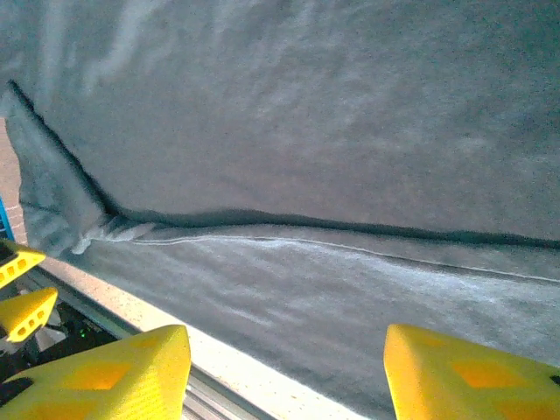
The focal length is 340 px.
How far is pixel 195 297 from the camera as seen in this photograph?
30.3cm

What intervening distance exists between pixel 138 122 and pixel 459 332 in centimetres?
25.9

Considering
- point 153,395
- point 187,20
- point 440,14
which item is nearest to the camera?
point 153,395

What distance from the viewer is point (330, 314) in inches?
8.50

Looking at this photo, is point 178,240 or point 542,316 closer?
point 542,316

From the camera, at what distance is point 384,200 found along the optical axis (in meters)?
0.173

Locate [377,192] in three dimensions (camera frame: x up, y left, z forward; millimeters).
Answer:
(11, -49, 174)

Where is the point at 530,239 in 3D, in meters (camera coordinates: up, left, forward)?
(-0.011, -0.104, 0.141)

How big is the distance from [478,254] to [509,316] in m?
0.032

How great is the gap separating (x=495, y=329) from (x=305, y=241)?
0.350 feet

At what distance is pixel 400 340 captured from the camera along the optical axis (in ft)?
0.267

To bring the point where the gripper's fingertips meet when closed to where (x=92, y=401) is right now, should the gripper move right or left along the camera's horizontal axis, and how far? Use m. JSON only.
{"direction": "left", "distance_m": 0.033}

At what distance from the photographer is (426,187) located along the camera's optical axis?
6.26 inches

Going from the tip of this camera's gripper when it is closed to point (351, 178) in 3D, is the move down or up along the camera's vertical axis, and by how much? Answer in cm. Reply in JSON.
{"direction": "up", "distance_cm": 5.3}

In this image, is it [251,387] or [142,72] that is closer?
[142,72]

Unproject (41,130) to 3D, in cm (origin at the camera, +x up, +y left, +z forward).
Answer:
(9.2, 26.6, 37.5)

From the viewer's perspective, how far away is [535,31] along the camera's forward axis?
120 millimetres

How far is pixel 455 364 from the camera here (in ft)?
0.225

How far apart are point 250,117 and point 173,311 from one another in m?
0.219

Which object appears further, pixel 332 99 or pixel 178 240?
pixel 178 240

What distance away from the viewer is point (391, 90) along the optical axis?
0.155 metres

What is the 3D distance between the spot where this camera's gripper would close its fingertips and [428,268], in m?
0.106

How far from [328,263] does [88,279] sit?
1.205ft

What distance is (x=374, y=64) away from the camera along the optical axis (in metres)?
0.156

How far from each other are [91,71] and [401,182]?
27.1 cm

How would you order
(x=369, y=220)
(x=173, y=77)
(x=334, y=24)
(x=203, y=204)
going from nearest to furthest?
(x=334, y=24)
(x=369, y=220)
(x=173, y=77)
(x=203, y=204)

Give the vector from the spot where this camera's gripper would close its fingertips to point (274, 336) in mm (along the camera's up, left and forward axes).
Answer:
(-57, 7, 161)
